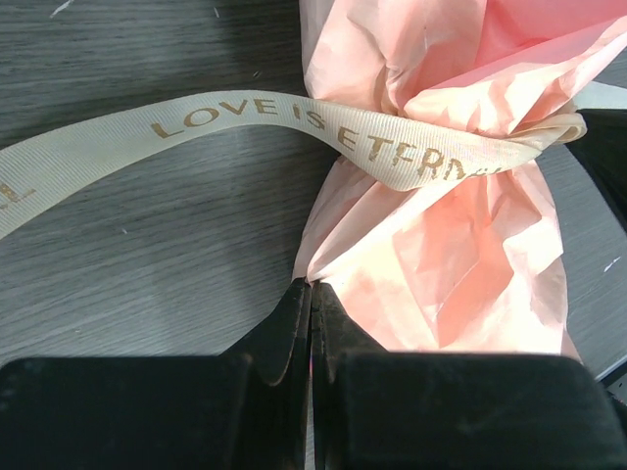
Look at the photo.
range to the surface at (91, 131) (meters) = 0.140
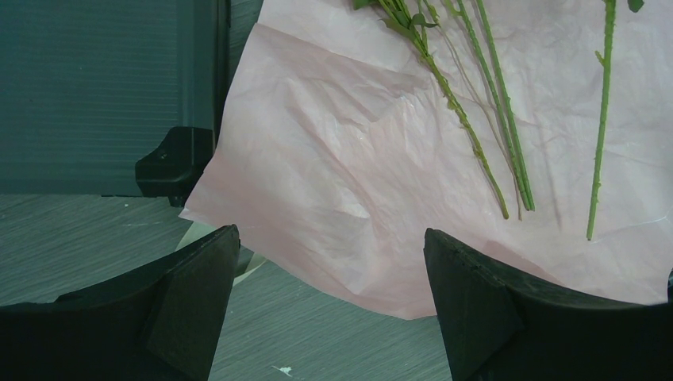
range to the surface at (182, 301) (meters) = 0.094
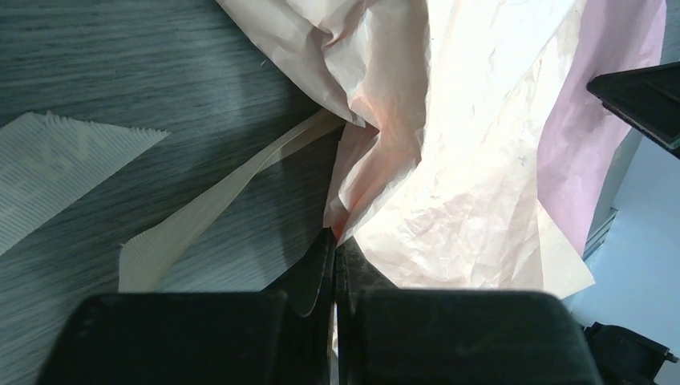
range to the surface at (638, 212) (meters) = 0.610
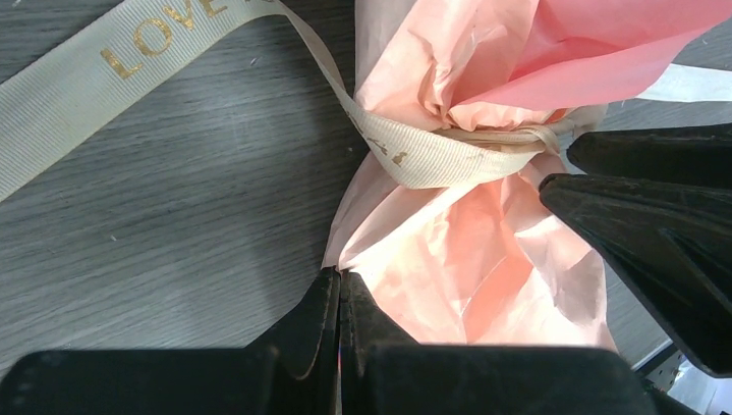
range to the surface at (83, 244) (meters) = 0.141
